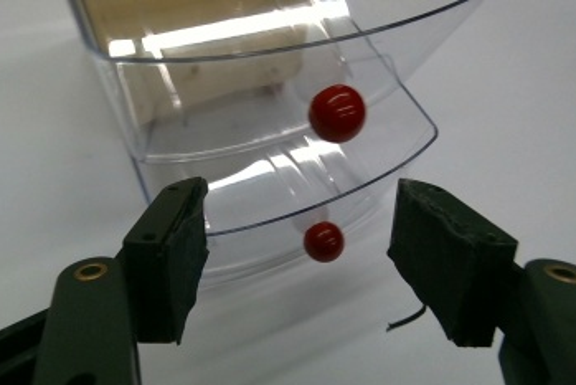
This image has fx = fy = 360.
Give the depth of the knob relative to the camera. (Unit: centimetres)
14.8
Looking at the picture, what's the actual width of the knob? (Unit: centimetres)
1.7
